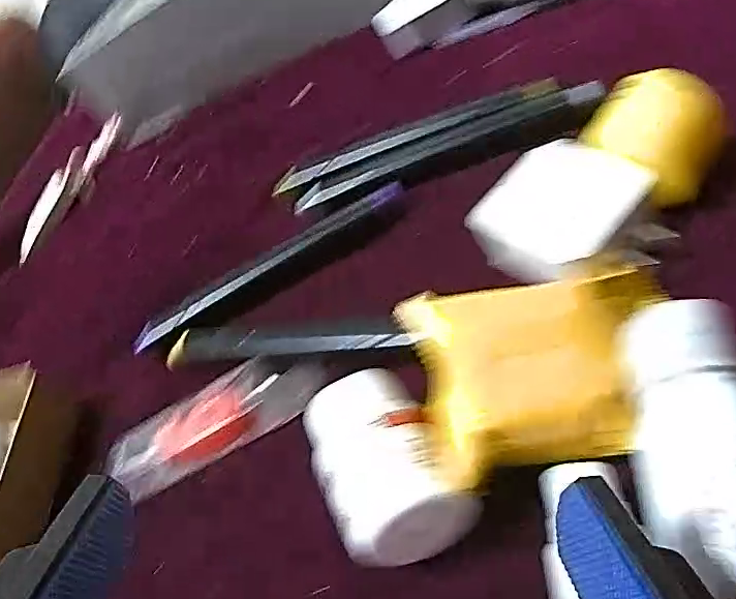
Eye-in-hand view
[request] How far away from the viewer does the yellow box at (527, 363) sit? Report lengths in m. Answer in JSON.
[reply] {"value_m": 0.168}
[request] How far is point (217, 419) from me, looking through this camera? Report lengths in m. Answer in JSON.
[reply] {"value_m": 0.248}
[request] what is distance of point (607, 301) to the camera
Report lengths in m. Answer in JSON.
[reply] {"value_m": 0.178}
